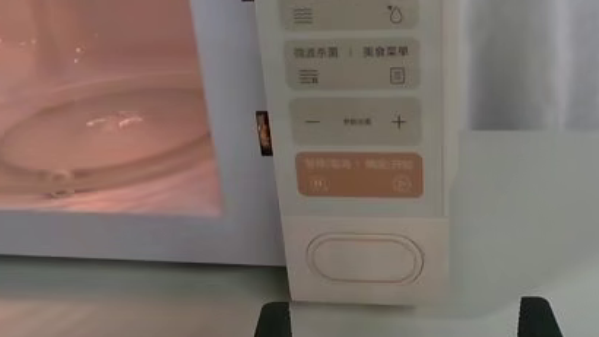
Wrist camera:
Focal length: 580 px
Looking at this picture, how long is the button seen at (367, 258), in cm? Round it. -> Approx. 6 cm
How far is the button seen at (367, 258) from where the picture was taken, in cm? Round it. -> Approx. 28 cm
